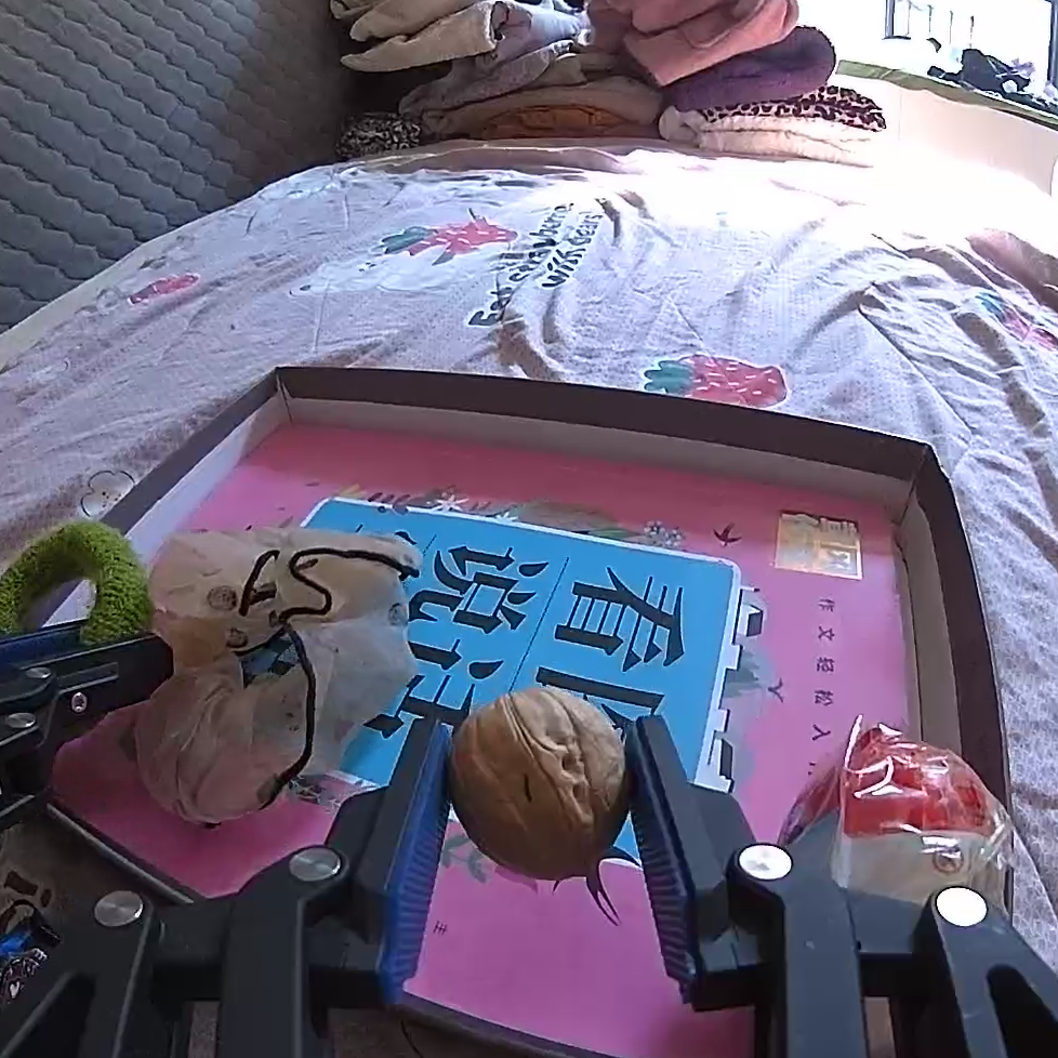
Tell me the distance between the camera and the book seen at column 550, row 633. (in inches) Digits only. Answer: 8.1
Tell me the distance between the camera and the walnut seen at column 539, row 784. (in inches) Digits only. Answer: 3.9
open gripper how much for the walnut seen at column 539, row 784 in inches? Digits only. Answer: 1.1
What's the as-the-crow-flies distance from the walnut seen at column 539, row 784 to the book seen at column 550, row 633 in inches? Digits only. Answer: 4.3
